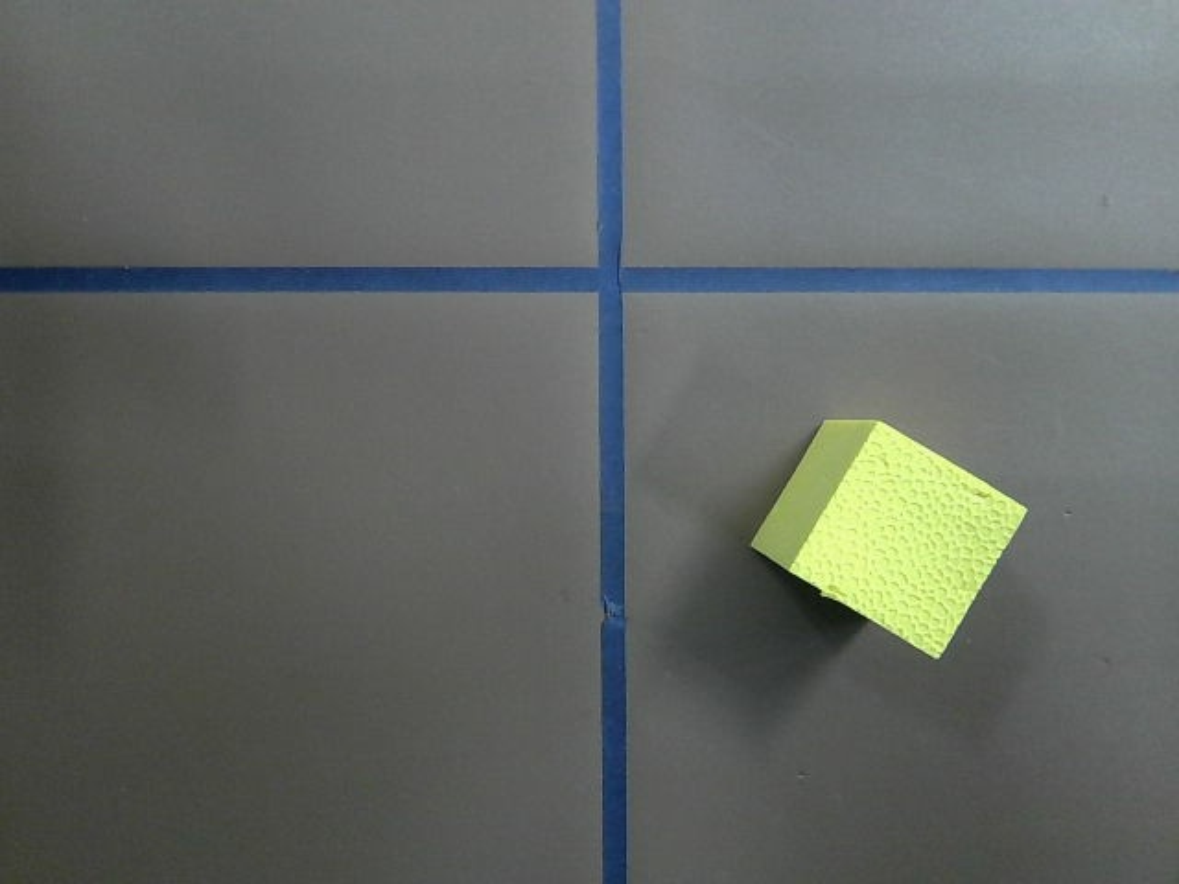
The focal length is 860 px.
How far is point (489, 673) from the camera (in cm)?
34.5
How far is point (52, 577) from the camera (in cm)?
33.5
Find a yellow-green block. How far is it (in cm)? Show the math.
Pixel: (887, 525)
Edges: (795, 473), (980, 583)
Span in pixels = sqrt((980 - 795)**2 + (583 - 473)**2) = 215 px
Real span ~ 7.6 cm
Depth = focal length * real span / span in pixels = 860 * 7.6 / 215 = 30.4 cm
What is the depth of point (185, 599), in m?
0.338
